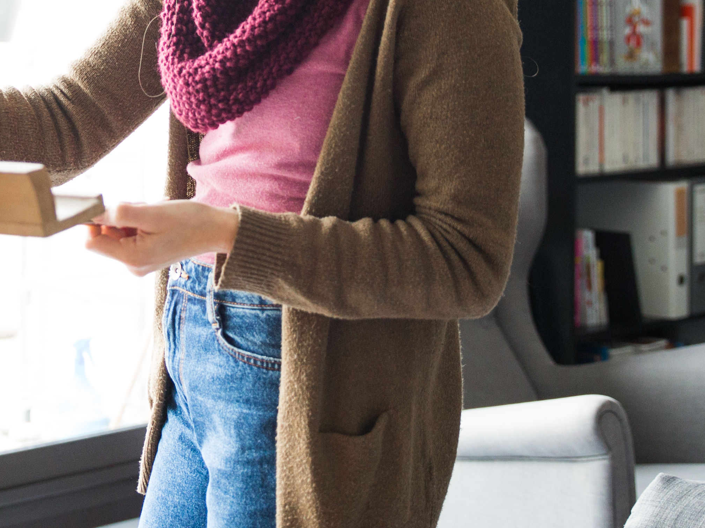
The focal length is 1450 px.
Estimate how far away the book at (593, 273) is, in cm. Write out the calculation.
Endpoints: (590, 229), (591, 329)
Physical span ≈ 23.9 cm
Apparent span = sqrt((591 - 590)^2 + (329 - 229)^2) = 100 px
Distance from the camera = focal length * physical span / apparent span = 1450 * 23.9 / 100 = 346.6 cm
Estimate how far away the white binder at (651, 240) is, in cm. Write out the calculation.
Endpoints: (647, 181), (647, 319)
Physical span ≈ 34.4 cm
Apparent span = 319 - 181 = 138 px
Distance from the camera = focal length * physical span / apparent span = 1450 * 34.4 / 138 = 361.4 cm
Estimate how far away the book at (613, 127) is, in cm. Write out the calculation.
Endpoints: (610, 89), (610, 172)
Physical span ≈ 20.2 cm
Apparent span = 172 - 89 = 83 px
Distance from the camera = focal length * physical span / apparent span = 1450 * 20.2 / 83 = 352.9 cm
